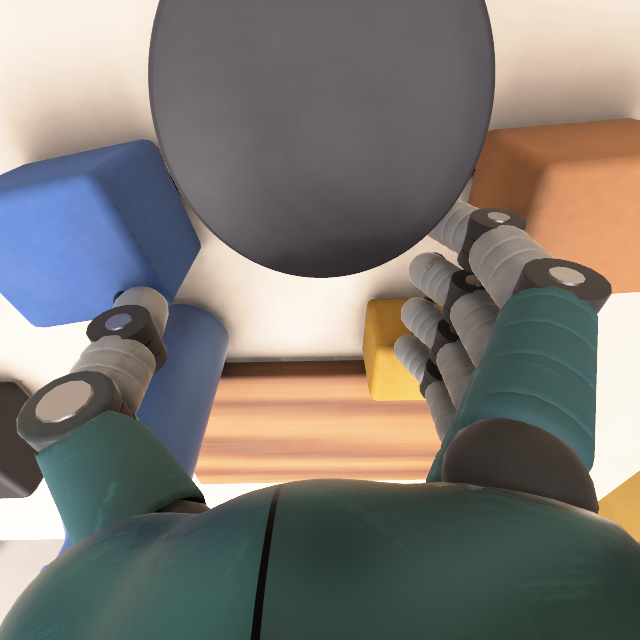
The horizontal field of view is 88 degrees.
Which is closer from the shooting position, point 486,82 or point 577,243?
point 486,82

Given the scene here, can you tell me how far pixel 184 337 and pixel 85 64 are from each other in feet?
0.43

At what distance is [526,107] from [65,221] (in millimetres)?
199

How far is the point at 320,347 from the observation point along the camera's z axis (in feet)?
0.82

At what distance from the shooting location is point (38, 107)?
14.7cm

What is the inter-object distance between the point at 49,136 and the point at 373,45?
18.2 cm

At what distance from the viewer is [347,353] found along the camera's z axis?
25.3 centimetres

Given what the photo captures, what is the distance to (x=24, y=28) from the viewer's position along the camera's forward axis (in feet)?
0.43

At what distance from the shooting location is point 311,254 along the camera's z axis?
6.2cm

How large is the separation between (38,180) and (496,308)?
163mm

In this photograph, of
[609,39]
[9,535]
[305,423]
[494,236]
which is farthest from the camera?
[9,535]

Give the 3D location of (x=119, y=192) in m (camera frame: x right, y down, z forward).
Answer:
(-0.075, -0.048, 0.123)

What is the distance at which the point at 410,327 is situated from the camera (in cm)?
14.7

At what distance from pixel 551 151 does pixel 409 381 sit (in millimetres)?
129

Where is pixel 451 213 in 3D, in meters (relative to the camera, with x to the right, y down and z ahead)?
(0.044, -0.036, 0.110)

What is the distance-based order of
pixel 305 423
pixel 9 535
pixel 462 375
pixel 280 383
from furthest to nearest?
pixel 9 535, pixel 305 423, pixel 280 383, pixel 462 375

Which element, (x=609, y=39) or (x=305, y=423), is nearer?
(x=609, y=39)

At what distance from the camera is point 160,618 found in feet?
0.09

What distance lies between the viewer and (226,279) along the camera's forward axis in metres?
0.21

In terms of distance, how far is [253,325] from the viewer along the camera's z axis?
233 millimetres

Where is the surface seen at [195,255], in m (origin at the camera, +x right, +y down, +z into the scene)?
(-0.068, -0.035, 0.179)

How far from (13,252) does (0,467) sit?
222 mm

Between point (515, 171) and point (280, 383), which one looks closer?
point (515, 171)
